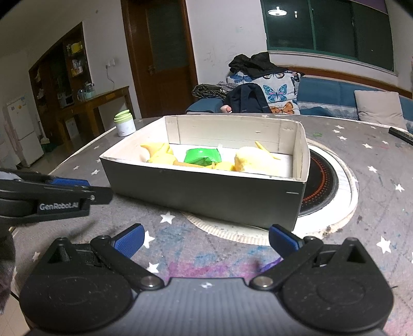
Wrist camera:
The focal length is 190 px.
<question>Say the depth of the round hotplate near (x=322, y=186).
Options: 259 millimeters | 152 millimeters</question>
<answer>259 millimeters</answer>
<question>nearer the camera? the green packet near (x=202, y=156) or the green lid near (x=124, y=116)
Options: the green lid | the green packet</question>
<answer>the green packet</answer>
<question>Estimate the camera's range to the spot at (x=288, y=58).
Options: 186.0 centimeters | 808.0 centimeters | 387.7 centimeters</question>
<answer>186.0 centimeters</answer>
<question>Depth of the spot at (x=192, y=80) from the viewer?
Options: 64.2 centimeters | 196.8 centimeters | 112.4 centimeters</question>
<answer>196.8 centimeters</answer>
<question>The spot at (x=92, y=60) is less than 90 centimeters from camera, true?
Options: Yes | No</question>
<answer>No</answer>
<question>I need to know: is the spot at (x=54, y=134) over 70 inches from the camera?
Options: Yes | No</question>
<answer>Yes</answer>
